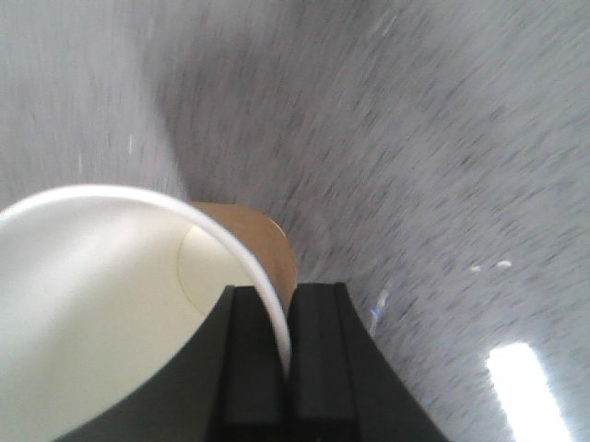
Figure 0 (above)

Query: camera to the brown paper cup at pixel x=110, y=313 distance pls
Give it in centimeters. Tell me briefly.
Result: Roughly 15.0 cm from the viewpoint.
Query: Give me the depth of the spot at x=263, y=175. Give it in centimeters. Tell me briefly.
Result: Maybe 26.9 cm.
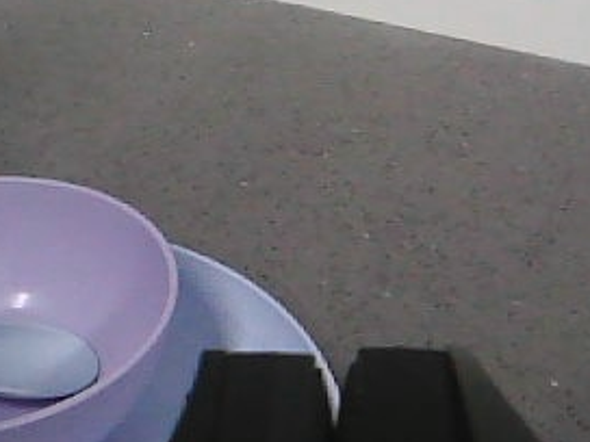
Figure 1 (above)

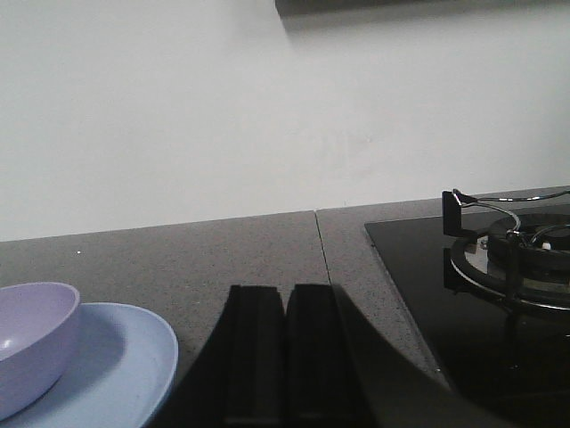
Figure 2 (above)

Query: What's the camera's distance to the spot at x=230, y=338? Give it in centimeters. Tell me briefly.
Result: Depth: 9.0 cm.
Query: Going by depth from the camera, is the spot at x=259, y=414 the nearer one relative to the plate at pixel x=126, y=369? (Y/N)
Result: Y
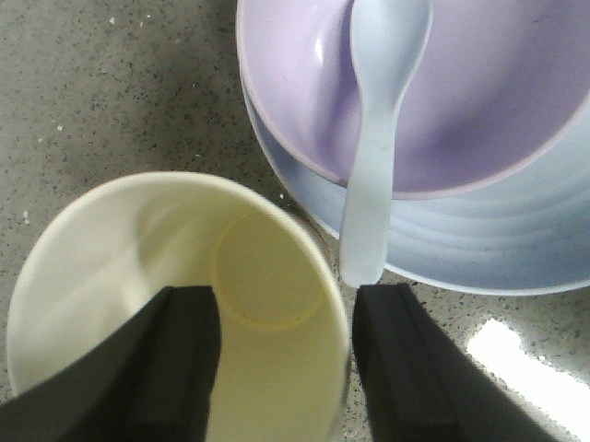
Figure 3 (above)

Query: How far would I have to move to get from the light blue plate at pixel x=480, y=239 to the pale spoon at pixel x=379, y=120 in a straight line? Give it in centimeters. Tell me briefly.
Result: I'd say 8.3 cm.
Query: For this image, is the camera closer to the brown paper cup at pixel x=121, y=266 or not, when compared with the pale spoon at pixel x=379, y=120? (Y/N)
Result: Y
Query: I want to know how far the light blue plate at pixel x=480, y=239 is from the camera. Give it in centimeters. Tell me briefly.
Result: Close to 21.5 cm.
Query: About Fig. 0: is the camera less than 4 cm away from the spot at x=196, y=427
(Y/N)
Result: N
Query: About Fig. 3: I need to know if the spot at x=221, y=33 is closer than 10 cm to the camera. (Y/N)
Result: N
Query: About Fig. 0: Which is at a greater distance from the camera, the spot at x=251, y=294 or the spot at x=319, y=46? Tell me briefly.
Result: The farther one is the spot at x=319, y=46.
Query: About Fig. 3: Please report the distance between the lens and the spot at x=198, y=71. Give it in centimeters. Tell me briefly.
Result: Depth: 25.5 cm.
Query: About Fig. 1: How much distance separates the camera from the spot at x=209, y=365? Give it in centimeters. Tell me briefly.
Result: It's 11.2 cm away.
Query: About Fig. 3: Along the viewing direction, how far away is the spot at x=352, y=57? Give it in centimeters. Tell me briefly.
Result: I'd estimate 20.2 cm.
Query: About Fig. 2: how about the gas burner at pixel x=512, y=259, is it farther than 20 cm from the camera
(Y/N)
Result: Y
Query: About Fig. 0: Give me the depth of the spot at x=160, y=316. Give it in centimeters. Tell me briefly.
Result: I'd say 17.2 cm.
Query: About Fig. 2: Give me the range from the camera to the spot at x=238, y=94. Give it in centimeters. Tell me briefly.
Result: 63.9 cm or so.
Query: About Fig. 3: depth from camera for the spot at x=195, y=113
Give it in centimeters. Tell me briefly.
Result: Estimated at 25.5 cm.
